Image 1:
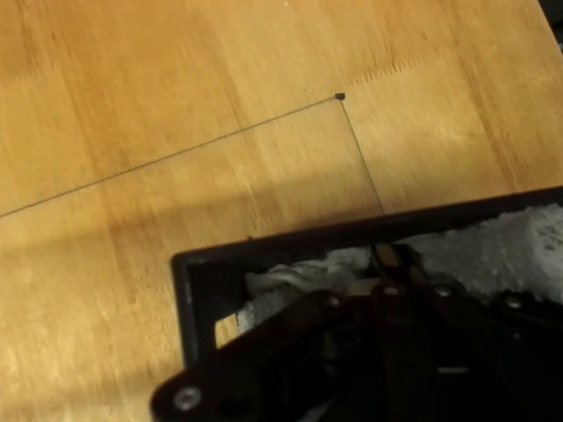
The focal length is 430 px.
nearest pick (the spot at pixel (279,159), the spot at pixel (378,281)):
the spot at pixel (378,281)
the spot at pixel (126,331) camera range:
24.6 cm
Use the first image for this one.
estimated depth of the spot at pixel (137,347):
24.4 cm
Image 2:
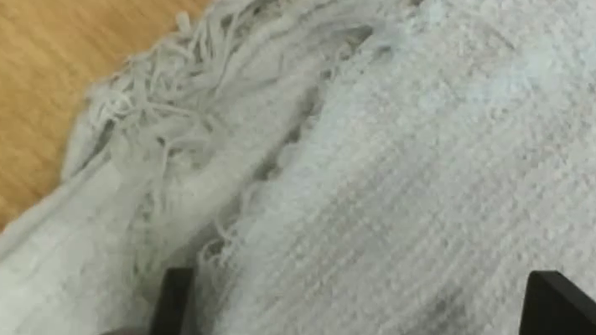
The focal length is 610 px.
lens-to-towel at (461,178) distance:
17.9 cm
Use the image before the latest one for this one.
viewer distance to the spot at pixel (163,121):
26.5 cm
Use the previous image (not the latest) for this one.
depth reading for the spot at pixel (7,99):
27.1 cm
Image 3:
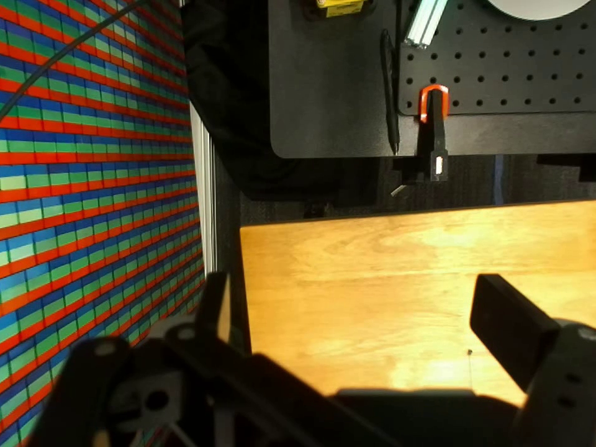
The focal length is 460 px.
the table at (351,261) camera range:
45.9 cm
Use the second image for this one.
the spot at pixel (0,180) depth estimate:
18.3 cm
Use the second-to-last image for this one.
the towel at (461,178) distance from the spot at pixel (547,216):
2.7 cm
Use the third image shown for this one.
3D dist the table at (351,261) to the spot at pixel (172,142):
72.3 cm
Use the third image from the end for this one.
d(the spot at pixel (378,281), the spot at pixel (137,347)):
16.4 cm
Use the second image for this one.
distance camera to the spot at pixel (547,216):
18.1 cm
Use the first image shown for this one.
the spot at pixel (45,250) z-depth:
25.5 cm
